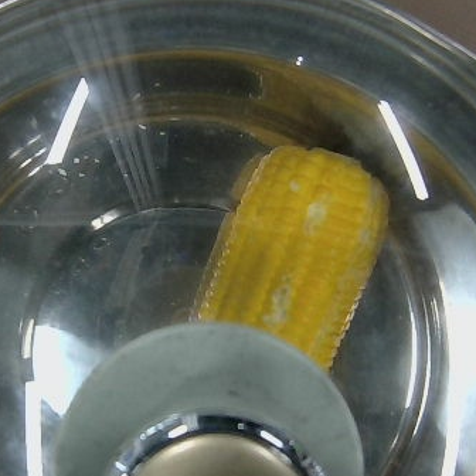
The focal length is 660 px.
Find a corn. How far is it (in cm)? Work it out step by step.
Location: (293, 257)
Edges: (226, 220), (369, 276)
Apparent size = sqrt((369 - 226)^2 + (276 - 220)^2) = 154 px
Real size: about 5.2 cm
Distance = focal length * real size / apparent size = 660 * 5.2 / 154 = 22.3 cm
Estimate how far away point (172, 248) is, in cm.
26.7
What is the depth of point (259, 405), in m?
0.148
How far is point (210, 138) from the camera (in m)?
0.228
